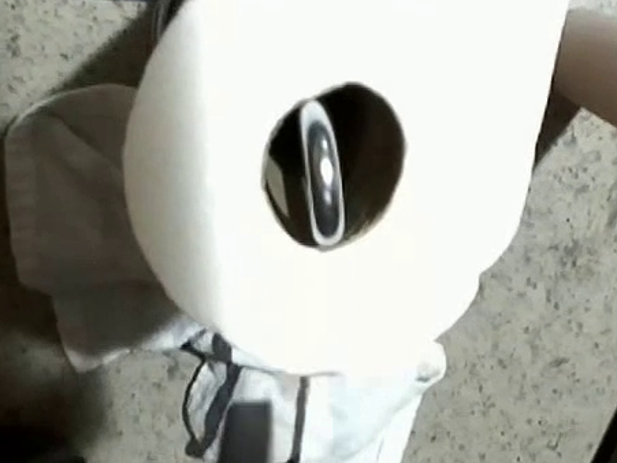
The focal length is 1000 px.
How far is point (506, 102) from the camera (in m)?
0.28
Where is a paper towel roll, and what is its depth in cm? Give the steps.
Position in the image: (326, 15)
Opposite edges: (126, 178), (480, 121)
Apparent span = √((480 − 126)² + (178 − 121)²) = 359 px
Actual span ≈ 10.0 cm
Distance = focal length × actual span ÷ apparent span = 1000 × 10.0 ÷ 359 = 27.9 cm
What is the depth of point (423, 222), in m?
0.29
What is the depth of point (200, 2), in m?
0.26
